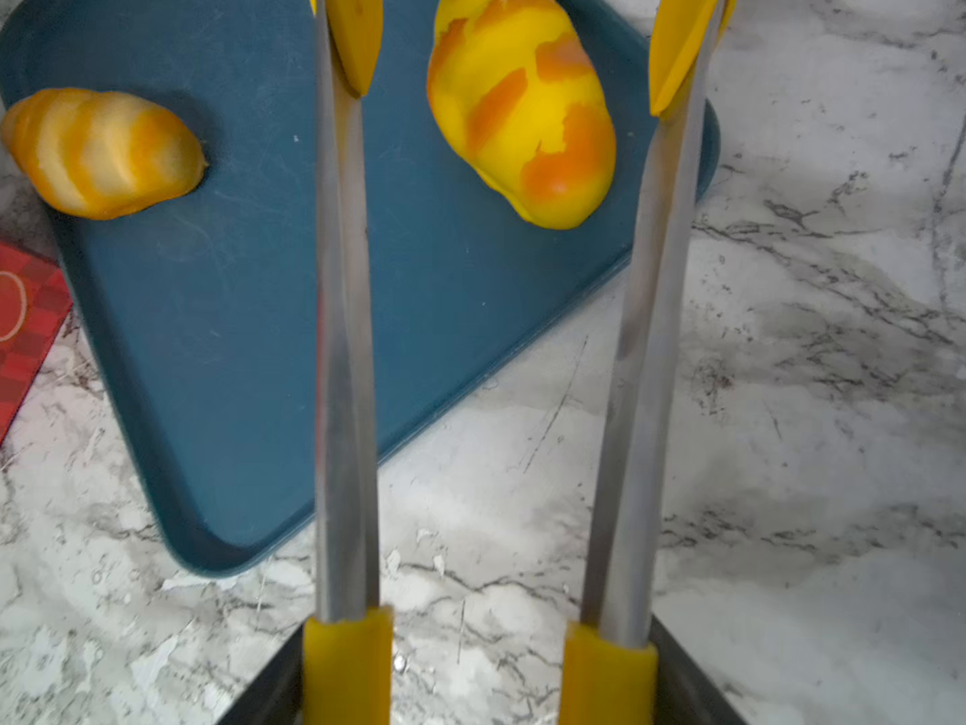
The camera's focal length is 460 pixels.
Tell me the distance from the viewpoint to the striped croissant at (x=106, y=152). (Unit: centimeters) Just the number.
20.8
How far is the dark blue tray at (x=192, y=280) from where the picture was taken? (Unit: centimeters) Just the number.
22.4
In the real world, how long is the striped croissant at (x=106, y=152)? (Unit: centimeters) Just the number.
10.0
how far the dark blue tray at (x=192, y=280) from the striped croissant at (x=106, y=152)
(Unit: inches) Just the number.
2.4
